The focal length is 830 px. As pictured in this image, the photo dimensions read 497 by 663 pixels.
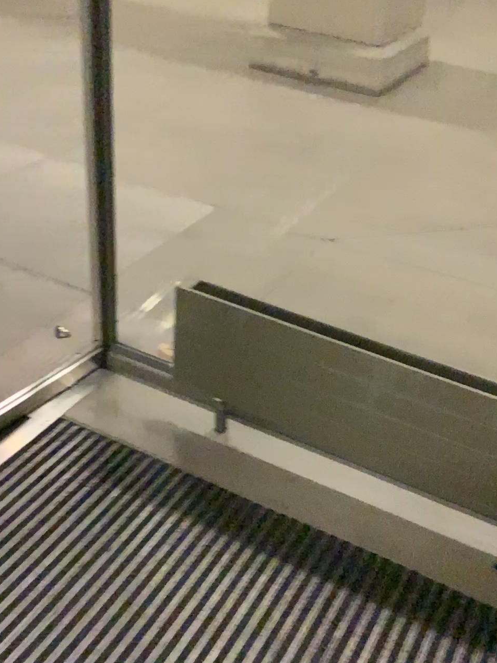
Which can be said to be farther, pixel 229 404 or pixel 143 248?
pixel 143 248

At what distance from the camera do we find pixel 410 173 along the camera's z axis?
12.5 ft

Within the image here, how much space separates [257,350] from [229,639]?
657 mm

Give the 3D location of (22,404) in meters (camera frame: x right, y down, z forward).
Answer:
(-0.60, 0.19, 2.18)

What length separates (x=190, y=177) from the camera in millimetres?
3562

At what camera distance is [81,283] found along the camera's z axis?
2.77m

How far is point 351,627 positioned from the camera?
168cm

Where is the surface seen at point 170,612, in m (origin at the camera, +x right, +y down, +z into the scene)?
(-0.16, 0.57, 1.68)

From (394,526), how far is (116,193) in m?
1.96

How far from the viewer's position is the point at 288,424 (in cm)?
206

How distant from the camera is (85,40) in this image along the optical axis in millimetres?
1935

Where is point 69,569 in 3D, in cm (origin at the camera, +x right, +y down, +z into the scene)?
(-38, 51, 175)

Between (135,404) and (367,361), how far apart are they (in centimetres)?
71

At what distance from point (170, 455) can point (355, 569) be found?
0.55 m

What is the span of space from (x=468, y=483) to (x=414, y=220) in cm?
173

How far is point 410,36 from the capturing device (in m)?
4.80

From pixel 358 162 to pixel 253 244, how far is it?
103 centimetres

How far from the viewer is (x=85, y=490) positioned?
76.8 inches

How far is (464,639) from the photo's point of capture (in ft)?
5.48
